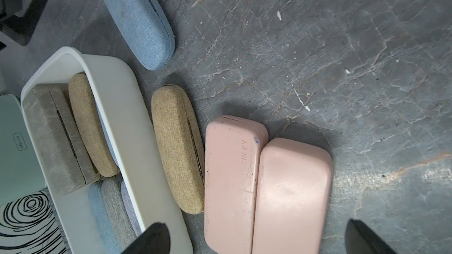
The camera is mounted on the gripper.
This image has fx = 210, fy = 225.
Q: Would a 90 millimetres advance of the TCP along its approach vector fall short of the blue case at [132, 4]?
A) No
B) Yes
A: B
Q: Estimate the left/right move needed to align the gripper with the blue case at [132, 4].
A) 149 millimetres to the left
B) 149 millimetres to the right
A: A
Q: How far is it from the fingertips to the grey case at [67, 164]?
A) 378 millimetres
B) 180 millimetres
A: A
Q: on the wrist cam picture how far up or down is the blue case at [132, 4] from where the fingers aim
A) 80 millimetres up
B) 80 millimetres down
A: A
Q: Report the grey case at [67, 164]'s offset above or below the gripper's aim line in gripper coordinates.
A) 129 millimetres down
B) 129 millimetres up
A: A
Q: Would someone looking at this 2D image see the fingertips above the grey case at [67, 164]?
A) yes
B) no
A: B
